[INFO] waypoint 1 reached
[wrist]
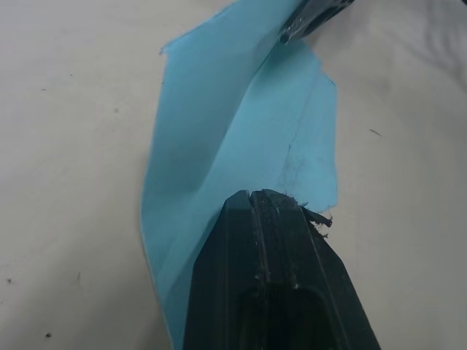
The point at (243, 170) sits eleven centimetres from the camera.
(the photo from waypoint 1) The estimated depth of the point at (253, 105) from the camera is twelve centimetres.
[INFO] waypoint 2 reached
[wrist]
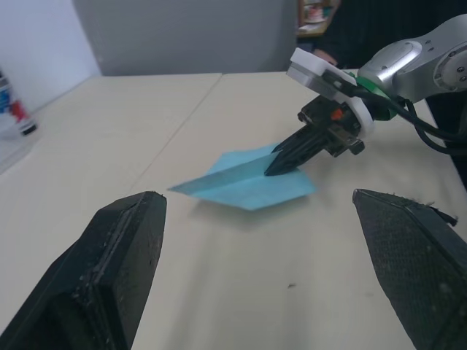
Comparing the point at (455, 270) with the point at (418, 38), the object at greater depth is the point at (418, 38).
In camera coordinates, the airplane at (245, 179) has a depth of thirty-one centimetres.
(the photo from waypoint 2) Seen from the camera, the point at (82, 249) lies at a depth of six centimetres.
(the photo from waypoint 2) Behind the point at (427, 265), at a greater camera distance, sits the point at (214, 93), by fifty-four centimetres.
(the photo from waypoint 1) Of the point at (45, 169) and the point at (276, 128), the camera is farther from the point at (276, 128).
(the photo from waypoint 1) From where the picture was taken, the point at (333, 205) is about twelve centimetres away.
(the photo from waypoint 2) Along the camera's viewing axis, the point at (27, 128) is fifty-three centimetres out.
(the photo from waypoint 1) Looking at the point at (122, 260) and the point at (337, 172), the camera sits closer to the point at (122, 260).
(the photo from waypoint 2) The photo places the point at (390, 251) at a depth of eight centimetres.
